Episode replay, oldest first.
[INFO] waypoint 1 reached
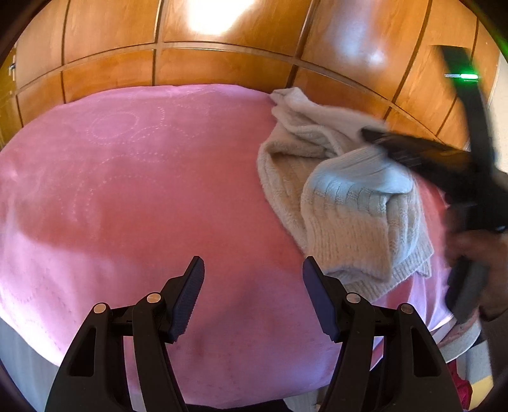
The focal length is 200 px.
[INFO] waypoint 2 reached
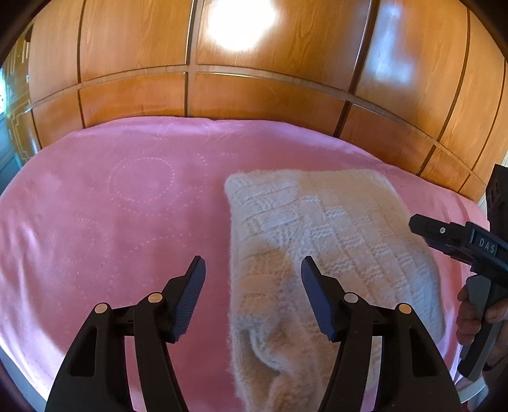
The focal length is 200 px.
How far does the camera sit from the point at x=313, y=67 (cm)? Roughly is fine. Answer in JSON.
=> {"result_cm": 33}
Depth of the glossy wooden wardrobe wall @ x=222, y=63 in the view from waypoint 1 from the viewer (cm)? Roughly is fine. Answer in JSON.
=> {"result_cm": 42}
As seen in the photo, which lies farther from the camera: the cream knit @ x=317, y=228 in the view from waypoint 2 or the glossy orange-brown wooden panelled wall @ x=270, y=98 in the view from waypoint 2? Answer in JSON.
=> {"result": "glossy orange-brown wooden panelled wall"}
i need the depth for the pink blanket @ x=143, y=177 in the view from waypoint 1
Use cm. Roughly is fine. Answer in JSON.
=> {"result_cm": 20}
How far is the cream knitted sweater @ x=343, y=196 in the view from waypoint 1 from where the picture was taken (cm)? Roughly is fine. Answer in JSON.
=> {"result_cm": 18}
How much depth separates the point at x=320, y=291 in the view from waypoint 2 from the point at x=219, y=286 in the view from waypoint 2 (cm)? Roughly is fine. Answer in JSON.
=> {"result_cm": 8}
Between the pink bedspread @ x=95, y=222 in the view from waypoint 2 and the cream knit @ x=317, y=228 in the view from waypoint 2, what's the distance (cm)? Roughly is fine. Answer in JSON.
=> {"result_cm": 25}
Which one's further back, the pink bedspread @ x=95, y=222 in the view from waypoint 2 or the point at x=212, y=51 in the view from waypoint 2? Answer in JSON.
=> {"result": "point at x=212, y=51 in the view from waypoint 2"}
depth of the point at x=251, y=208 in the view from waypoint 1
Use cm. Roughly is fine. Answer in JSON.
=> {"result_cm": 20}
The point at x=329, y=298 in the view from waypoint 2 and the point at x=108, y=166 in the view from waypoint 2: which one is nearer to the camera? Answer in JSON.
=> {"result": "point at x=329, y=298 in the view from waypoint 2"}
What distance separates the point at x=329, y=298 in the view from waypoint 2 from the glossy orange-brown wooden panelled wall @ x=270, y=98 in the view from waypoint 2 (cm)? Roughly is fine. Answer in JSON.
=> {"result_cm": 43}
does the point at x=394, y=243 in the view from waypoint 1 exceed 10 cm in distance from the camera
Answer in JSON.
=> {"result": true}
